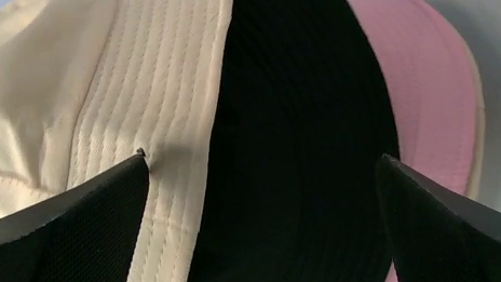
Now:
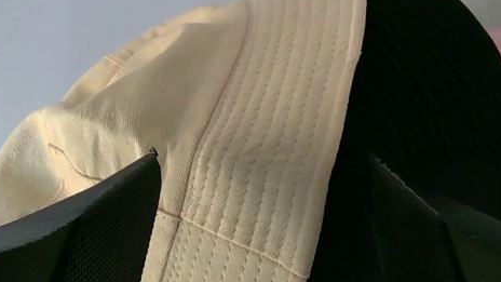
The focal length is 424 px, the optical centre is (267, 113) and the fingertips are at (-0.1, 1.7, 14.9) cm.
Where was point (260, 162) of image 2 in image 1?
[143, 130]
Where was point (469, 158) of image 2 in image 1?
[335, 109]
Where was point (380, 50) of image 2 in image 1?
[250, 14]
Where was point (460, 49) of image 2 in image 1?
[322, 13]
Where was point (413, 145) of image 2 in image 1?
[287, 102]
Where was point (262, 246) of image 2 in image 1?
[153, 210]
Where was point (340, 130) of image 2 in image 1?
[217, 92]
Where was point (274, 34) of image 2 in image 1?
[147, 2]
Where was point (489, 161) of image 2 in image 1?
[352, 110]
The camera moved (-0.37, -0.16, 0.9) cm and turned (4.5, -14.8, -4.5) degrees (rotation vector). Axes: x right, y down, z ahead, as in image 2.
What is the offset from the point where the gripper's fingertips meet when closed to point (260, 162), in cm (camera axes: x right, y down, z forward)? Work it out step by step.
Same point in image 1: (143, 130)
Lens distortion: small
With the camera's turn undone = (143, 130) rotated by (-4.5, 14.8, 4.5) degrees = (253, 157)
Disparity in x = 253 - 260 = -7 px, too small to triangulate
Estimated depth: about 16.1 cm
Right of the camera = (x - centre x) * depth / focal length = (260 - 267) * 16.1 / 424 = -0.3 cm
Down from the camera = (y - centre y) * depth / focal length = (162 - 113) * 16.1 / 424 = 1.9 cm
From the fingertips = (right, down, depth) - fingertips = (-0.3, 1.9, 16.1) - (-0.1, 1.7, 14.9) = (-0.2, 0.2, 1.2) cm
Would closing now pinch that exact spot? maybe
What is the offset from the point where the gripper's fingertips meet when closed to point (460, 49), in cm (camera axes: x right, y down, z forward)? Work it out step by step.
Same point in image 1: (322, 13)
Lens distortion: small, but there's too little parallax to triangulate reliably
Estimated depth: about 17.9 cm
Right of the camera = (x - centre x) * depth / focal length = (460 - 267) * 17.9 / 424 = 8.1 cm
Down from the camera = (y - centre y) * depth / focal length = (49 - 113) * 17.9 / 424 = -2.7 cm
From the fingertips = (right, down, depth) - fingertips = (8.1, -2.7, 17.9) - (-0.1, 1.7, 14.9) = (8.2, -4.4, 3.0) cm
Would closing now pinch that exact spot? no
